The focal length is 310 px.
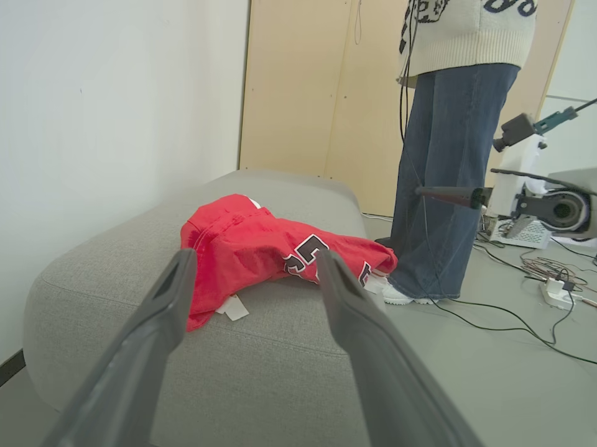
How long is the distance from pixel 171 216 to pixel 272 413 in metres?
0.414

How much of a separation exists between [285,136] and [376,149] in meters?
0.585

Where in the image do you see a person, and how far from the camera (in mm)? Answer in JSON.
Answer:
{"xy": [449, 155], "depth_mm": 986}

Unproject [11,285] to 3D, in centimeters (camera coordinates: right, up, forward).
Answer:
(-58.8, -12.9, 54.3)

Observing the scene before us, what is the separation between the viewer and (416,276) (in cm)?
109.6

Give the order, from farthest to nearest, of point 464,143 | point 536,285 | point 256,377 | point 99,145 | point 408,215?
1. point 536,285
2. point 408,215
3. point 464,143
4. point 99,145
5. point 256,377

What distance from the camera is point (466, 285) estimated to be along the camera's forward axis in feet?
4.505

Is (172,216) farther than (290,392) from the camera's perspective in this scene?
Yes

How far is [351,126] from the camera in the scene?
191.7 centimetres

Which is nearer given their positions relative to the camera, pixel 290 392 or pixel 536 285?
pixel 290 392

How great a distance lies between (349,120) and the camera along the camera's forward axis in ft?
6.242

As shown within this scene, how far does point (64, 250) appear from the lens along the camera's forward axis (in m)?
0.674

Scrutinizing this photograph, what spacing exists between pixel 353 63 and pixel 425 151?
2.916 ft

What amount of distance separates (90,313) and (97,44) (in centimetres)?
64.3

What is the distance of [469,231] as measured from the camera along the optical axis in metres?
1.026

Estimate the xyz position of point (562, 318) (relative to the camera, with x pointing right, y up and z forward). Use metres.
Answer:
(0.957, -0.346, 1.176)

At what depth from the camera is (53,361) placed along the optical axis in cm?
38.0

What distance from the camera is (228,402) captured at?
14.38 inches
